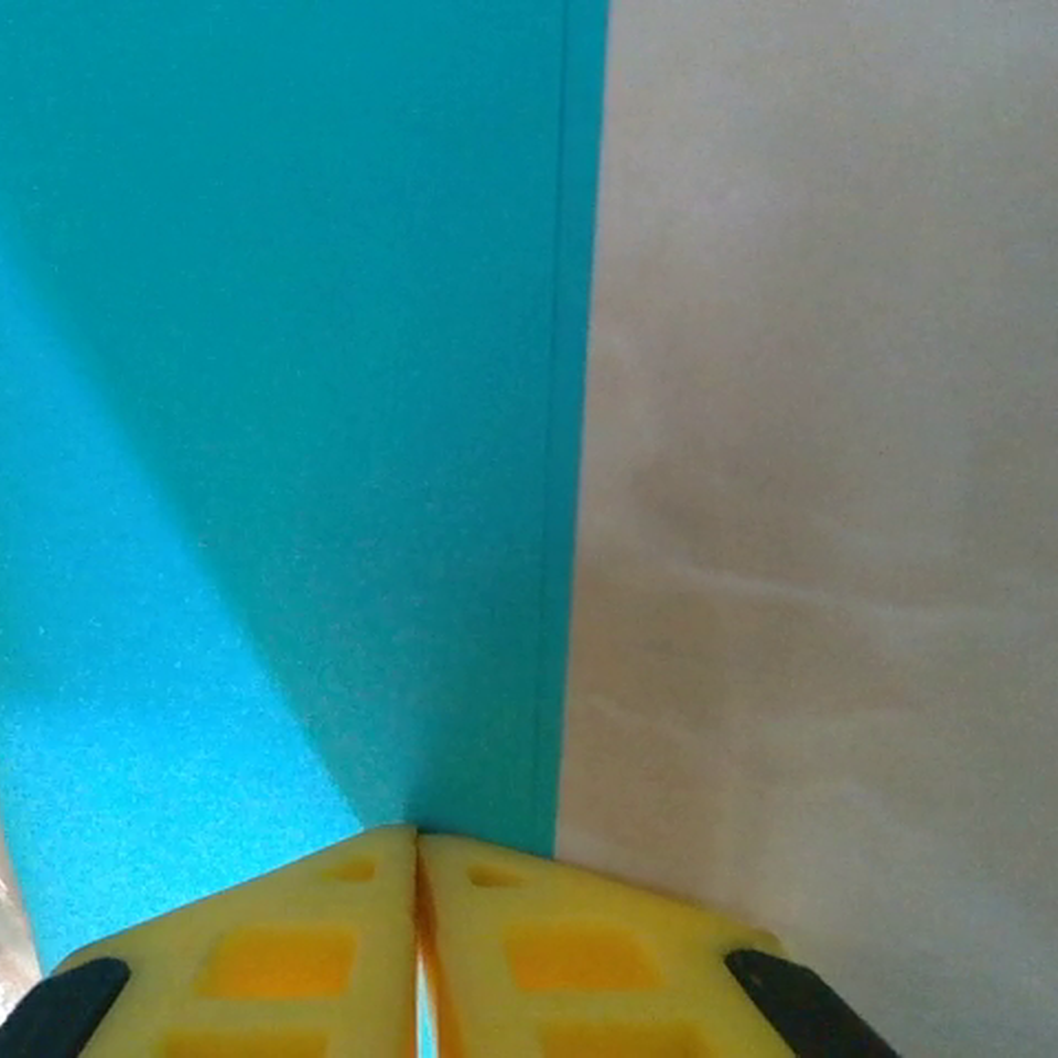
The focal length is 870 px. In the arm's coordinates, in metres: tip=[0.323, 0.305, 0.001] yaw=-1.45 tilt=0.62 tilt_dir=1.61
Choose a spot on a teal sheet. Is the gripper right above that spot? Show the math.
Teal sheet: at (228, 274)
Spot straight below the gripper: (451, 866)
Offset right in the picture ≈ -0.019 m
Offset up in the picture ≈ 0.061 m
Picture right, in the arm's axes = (cos(yaw), sin(yaw)) = (cos(-1.45), sin(-1.45)) = (0.121, -0.993)
Picture up, in the arm's axes = (-sin(yaw), cos(yaw)) = (0.993, 0.121)
Move = offset right * picture right + offset up * picture up = -0.019 * (0.121, -0.993) + 0.061 * (0.993, 0.121) = (0.058, 0.026) m
Target = tip + move = (0.323, 0.305) + (0.058, 0.026) = (0.381, 0.331) m
Distance to move = sqrt(0.058^2 + 0.026^2) = 0.064 m
Lined up (within 0.02 m)? 0.064 >= 0.02, so no
